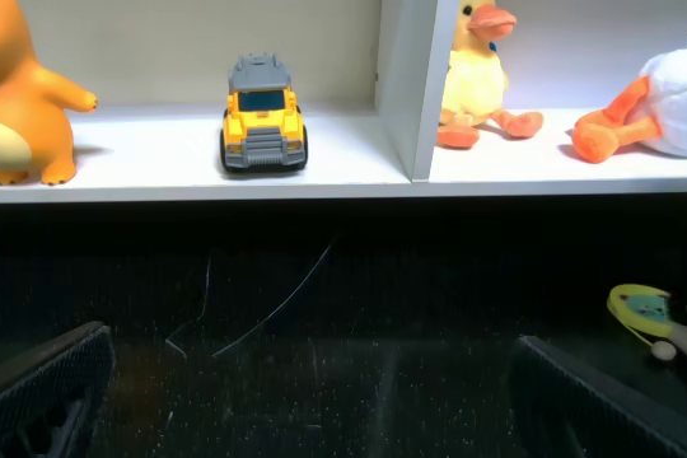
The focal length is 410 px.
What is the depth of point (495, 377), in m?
0.27
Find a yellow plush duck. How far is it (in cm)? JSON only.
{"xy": [477, 76], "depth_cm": 33.3}
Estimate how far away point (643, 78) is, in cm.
30.2
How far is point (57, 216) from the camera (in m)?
0.45
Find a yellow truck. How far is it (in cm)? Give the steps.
Pixel: (265, 141)
Opposite edges: (224, 114), (299, 111)
Size in the image = sqrt((299 - 224)**2 + (114 - 111)**2) = 75 px
Physical size ~ 5.2 cm
Depth = focal length * physical size / size in the image = 410 * 5.2 / 75 = 28.4 cm
